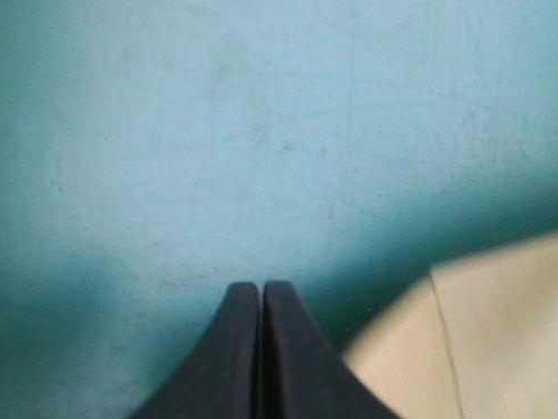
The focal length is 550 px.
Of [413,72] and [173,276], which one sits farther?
[413,72]

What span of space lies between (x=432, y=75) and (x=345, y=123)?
6.0cm

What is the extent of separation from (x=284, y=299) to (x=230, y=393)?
0.033 m

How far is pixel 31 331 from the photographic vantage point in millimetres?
187

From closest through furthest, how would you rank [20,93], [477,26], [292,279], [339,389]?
[339,389] → [20,93] → [292,279] → [477,26]

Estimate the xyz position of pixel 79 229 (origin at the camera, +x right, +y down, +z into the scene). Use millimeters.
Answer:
(-71, 7, 195)

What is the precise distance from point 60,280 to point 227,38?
0.115 meters

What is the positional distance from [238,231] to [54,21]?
10.4cm

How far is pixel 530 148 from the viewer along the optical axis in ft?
0.998

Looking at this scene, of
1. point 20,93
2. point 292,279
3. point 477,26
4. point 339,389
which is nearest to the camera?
point 339,389

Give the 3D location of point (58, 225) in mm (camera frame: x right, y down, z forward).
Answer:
(-77, 5, 193)

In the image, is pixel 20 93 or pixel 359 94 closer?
pixel 20 93

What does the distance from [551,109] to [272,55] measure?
174 mm

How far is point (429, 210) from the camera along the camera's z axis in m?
0.270

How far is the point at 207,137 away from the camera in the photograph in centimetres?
21.9

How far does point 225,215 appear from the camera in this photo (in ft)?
0.725

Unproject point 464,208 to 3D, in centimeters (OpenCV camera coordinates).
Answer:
(9.2, -0.1, 28.0)

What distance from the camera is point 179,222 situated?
21.2 cm

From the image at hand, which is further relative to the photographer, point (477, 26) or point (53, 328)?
point (477, 26)

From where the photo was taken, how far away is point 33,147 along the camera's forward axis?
19.0 centimetres

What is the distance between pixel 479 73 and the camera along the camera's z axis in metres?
0.291

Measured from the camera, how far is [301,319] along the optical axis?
0.326 ft

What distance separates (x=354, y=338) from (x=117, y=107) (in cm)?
13.8
